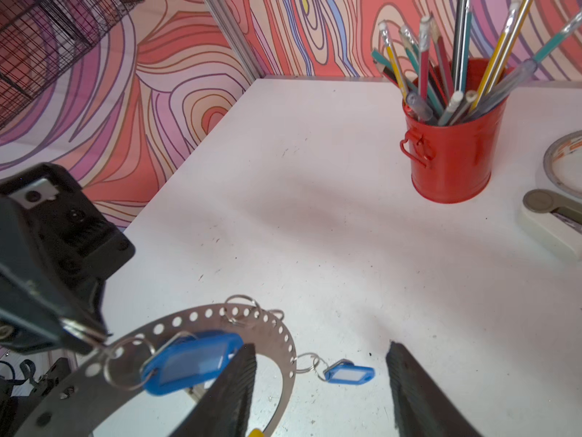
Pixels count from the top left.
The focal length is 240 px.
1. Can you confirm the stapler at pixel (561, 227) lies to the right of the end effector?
yep
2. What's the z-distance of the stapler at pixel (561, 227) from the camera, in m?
0.225
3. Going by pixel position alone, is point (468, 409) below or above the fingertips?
below
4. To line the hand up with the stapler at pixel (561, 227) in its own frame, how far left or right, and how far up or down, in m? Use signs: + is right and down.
(0.228, 0.021)
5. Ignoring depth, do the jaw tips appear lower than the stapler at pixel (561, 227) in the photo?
yep
